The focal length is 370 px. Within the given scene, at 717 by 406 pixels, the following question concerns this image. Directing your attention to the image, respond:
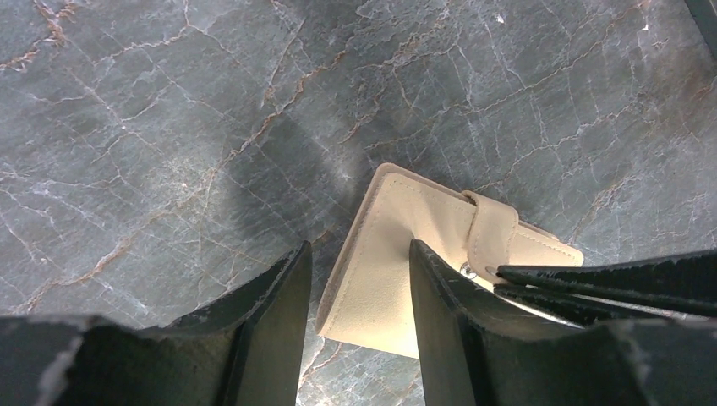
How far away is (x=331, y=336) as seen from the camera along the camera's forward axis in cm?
15.5

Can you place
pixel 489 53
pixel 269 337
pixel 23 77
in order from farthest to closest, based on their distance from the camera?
pixel 489 53
pixel 23 77
pixel 269 337

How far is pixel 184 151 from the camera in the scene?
0.442 ft

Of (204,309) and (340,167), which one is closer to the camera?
(204,309)

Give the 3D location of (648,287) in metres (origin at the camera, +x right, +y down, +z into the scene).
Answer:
(0.073, 0.021, 0.093)

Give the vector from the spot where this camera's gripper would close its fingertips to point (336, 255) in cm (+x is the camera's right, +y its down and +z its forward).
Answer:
(-1.0, 0.4, 1.1)

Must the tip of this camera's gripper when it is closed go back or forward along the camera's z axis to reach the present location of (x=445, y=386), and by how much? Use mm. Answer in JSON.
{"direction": "back", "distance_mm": 67}

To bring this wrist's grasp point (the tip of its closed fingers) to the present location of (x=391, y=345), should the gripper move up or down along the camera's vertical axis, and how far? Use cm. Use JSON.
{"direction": "down", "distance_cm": 4.5}

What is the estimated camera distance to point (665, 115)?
7.35 inches

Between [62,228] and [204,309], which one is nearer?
[204,309]

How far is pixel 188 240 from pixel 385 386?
0.119 m

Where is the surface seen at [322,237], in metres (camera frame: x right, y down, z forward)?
(-0.018, 0.014, 0.156)

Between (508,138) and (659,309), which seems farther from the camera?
(508,138)

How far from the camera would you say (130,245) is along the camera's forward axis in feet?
0.453

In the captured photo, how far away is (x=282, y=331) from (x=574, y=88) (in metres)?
0.166

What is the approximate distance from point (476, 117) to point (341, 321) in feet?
0.348

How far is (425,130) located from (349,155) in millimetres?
35

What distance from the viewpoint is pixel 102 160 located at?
0.423 ft

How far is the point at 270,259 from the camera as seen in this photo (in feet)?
0.502

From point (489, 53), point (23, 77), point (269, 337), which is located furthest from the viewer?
point (489, 53)

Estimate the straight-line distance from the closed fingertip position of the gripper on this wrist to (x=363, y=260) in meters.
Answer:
0.005

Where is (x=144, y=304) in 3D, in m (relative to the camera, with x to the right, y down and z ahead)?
(-0.088, 0.040, 0.145)

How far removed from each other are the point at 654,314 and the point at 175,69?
0.163 meters

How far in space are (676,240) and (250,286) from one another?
24.2 centimetres

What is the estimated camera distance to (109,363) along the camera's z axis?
3.5 centimetres

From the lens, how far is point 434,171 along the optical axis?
0.162 metres

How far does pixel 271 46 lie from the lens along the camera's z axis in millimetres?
134
